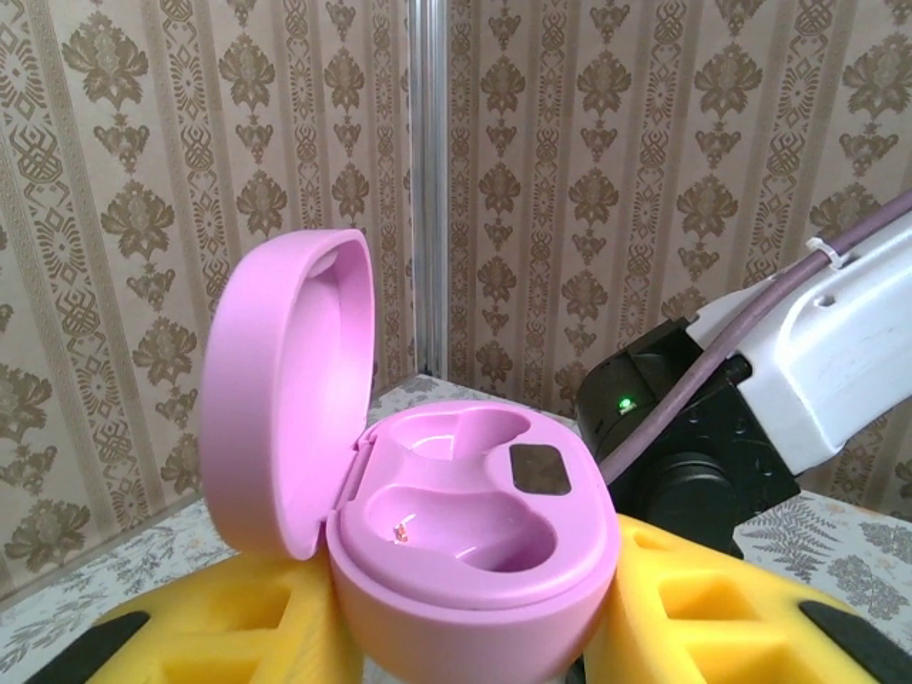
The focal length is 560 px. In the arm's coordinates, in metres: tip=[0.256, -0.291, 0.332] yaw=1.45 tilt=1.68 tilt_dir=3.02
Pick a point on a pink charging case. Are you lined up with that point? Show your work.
Pink charging case: pixel (478, 547)
Spot straight below the gripper: (471, 546)
Gap right in the picture ≈ 0.001 m
Gap up in the picture ≈ -0.013 m
Picture right, in the arm's axes = (cos(yaw), sin(yaw)) = (cos(1.45), sin(1.45)) = (0.121, 0.993)
Picture up, in the arm's axes = (-sin(yaw), cos(yaw)) = (-0.993, 0.121)
Move = gap right · picture right + gap up · picture up = 0.001 · (0.121, 0.993) + (-0.013) · (-0.993, 0.121) = (0.013, -0.001) m
Goal = tip + move = (0.256, -0.291) + (0.013, -0.001) = (0.269, -0.292) m
Length of the move = √(0.013² + (-0.001)²) = 0.013 m
Lined up (within 0.02 m)? 0.013 < 0.02, so yes
